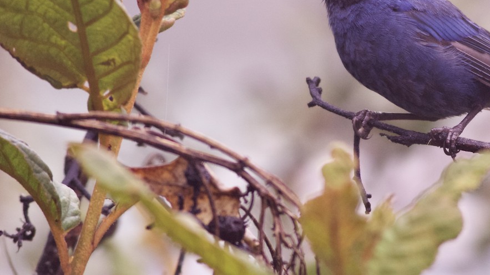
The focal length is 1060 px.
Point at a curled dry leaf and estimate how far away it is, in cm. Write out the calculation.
Position in the image: (191, 188)
Edges: (134, 167), (239, 210)
Size in pixels = √((239 − 134)² + (210 − 167)²) = 113 px
Actual size ≈ 3.9 cm
Depth = focal length × actual size ÷ size in pixels = 1060 × 3.9 ÷ 113 = 36.6 cm
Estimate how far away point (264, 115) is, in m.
0.608
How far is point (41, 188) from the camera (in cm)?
35.9
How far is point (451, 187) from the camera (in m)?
0.325
